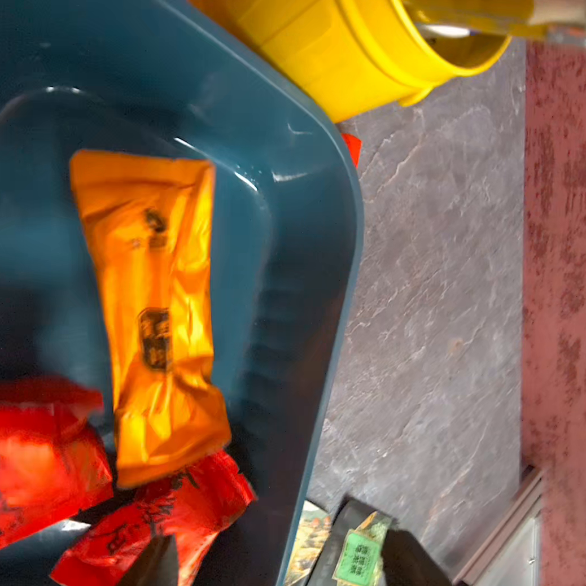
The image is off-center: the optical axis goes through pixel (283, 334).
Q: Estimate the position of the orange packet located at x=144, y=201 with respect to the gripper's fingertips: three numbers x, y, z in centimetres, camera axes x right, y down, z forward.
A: (-5.5, -10.2, 5.9)
